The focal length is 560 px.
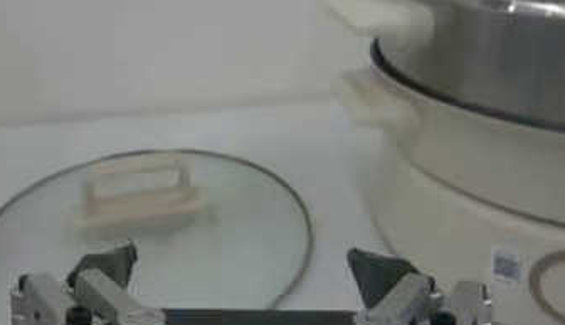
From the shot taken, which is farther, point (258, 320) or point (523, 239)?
point (523, 239)

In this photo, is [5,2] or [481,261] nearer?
[481,261]

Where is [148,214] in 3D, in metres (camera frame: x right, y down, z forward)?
(-0.110, 0.042, 0.448)

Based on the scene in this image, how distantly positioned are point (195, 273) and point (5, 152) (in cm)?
30.9

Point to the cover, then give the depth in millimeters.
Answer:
[138,224], 467 millimeters

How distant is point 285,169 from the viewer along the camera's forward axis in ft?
1.807

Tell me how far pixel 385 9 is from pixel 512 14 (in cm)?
7.2

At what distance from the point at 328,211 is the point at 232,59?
0.262 metres

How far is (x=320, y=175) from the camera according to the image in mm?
540

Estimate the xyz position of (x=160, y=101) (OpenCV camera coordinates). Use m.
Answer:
(-0.152, -0.075, 0.673)

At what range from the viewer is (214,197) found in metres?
0.504

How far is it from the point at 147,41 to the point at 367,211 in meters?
0.331

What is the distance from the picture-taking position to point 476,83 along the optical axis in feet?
1.006

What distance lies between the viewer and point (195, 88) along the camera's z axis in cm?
67.4

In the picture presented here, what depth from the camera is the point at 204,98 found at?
68.1cm

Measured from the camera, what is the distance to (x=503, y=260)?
1.121ft

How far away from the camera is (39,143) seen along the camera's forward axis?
60.1 cm

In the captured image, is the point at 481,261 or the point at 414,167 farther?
the point at 414,167
